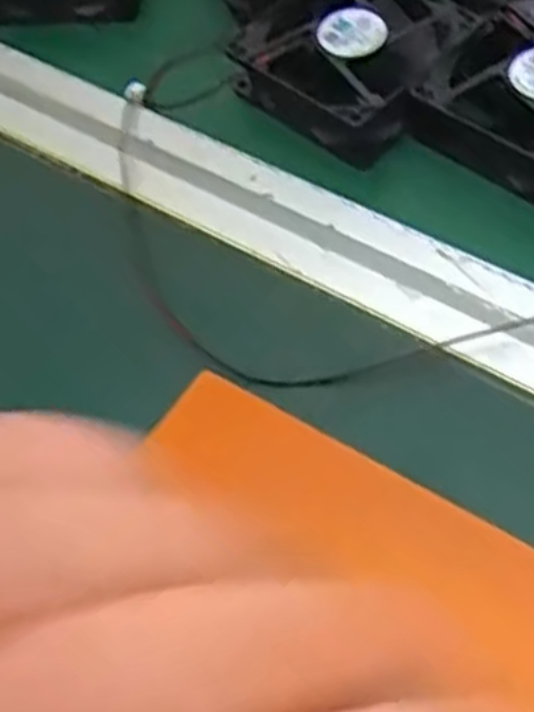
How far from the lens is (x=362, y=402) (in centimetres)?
35.1

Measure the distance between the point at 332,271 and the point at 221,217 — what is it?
0.055 metres

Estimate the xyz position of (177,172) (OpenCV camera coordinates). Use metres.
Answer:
(-0.038, -0.078, 0.434)

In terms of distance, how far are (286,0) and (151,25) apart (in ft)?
0.266

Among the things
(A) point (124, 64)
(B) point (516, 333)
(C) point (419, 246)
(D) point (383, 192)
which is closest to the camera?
(B) point (516, 333)

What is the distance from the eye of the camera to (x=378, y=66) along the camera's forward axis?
0.420 m

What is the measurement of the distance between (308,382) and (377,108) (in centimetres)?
12.1

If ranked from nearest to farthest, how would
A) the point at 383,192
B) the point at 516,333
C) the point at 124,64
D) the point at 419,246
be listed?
the point at 516,333 → the point at 419,246 → the point at 383,192 → the point at 124,64

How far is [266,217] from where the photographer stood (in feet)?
1.345

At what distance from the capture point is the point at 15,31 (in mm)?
507

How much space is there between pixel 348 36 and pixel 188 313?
0.141 metres

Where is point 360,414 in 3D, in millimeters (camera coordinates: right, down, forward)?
(33, 21, 350)

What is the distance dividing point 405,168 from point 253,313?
0.114m

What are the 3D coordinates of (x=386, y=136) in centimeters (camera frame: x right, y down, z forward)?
(5.1, -9.2, 41.9)

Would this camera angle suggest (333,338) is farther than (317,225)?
No

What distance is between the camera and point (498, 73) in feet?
1.312

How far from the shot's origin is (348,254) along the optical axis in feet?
1.277

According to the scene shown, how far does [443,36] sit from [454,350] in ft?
0.493

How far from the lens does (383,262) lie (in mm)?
381

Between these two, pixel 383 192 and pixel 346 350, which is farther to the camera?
pixel 383 192

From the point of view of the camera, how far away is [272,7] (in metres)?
0.452

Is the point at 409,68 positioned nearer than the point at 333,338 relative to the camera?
No

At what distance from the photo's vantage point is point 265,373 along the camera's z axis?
0.357m
